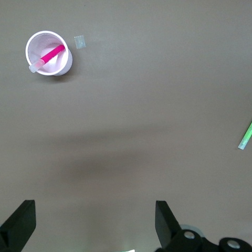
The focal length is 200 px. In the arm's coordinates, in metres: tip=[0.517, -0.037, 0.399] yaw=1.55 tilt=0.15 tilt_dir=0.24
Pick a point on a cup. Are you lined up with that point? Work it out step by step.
Cup: pixel (49, 52)
Where the gripper would land: (99, 117)
Gap right in the picture ≈ -0.111 m
Gap up in the picture ≈ 0.163 m
Picture right, in the arm's axes = (cos(yaw), sin(yaw)) = (cos(1.55), sin(1.55)) = (0.021, 1.000)
Picture up, in the arm's axes = (-sin(yaw), cos(yaw)) = (-1.000, 0.021)
Move = gap right * picture right + gap up * picture up = -0.111 * (0.021, 1.000) + 0.163 * (-1.000, 0.021) = (-0.165, -0.108) m
New position = tip + move = (0.517, -0.037) + (-0.165, -0.108) = (0.352, -0.145) m
Distance to move = sqrt((-0.165)^2 + (-0.108)^2) = 0.197 m
Lined up (within 0.02 m)? 0.197 >= 0.02, so no
